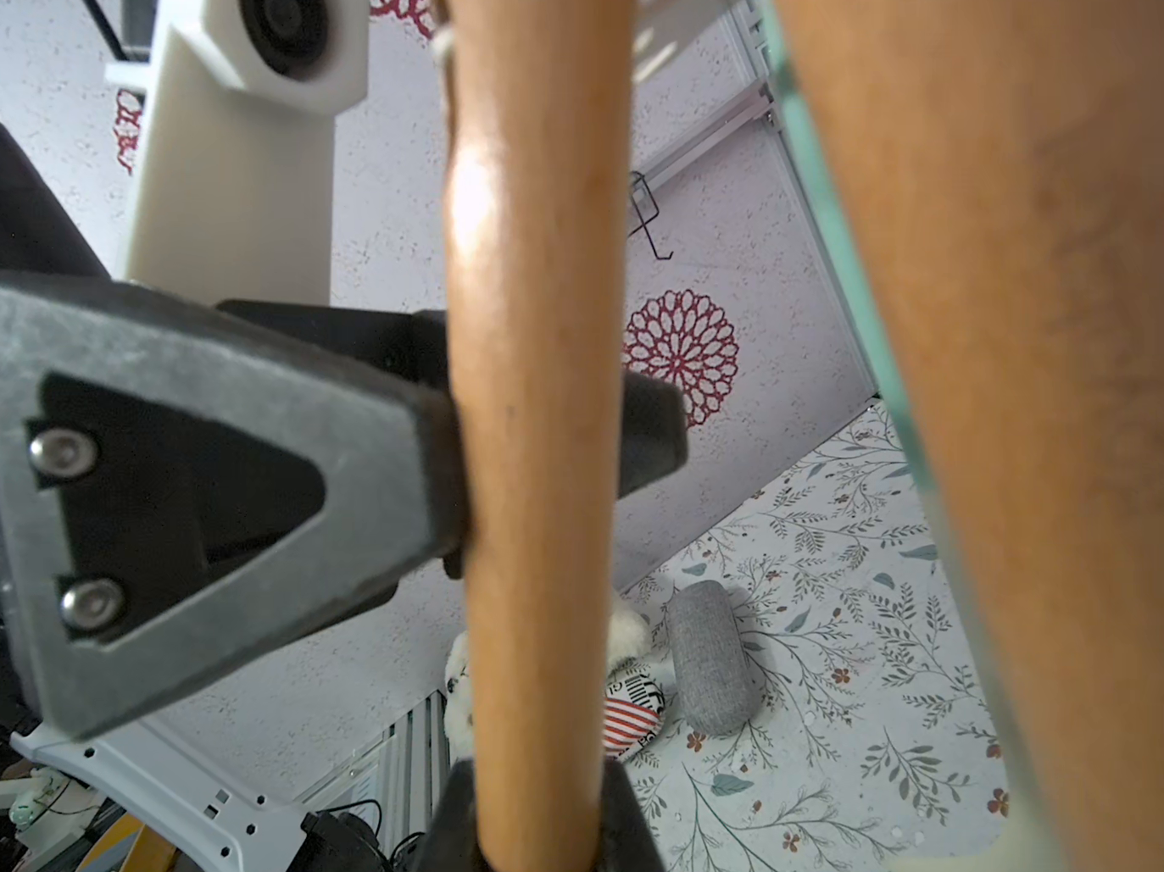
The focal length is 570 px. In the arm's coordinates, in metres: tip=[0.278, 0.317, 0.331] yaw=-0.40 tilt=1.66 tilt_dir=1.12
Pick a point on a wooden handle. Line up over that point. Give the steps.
Wooden handle: at (994, 92)
Spot straight below the gripper: (542, 796)
Offset right in the picture ≈ 0.080 m
Offset up in the picture ≈ -0.018 m, after correcting for the viewing angle (in raw pixels, the point is above the landing spot)
Picture right, in the arm's axes = (cos(yaw), sin(yaw)) = (cos(-0.40), sin(-0.40)) = (0.921, -0.389)
Picture up, in the arm's axes = (-sin(yaw), cos(yaw)) = (0.389, 0.921)
Move = offset right * picture right + offset up * picture up = 0.080 * (0.921, -0.389) + (-0.018) * (0.389, 0.921) = (0.067, -0.048) m
Target = tip + move = (0.278, 0.317) + (0.067, -0.048) = (0.345, 0.269) m
Length of the move = sqrt(0.067^2 + (-0.048)^2) = 0.082 m
Lined up already (within 0.02 m)? 0.082 >= 0.02, so no
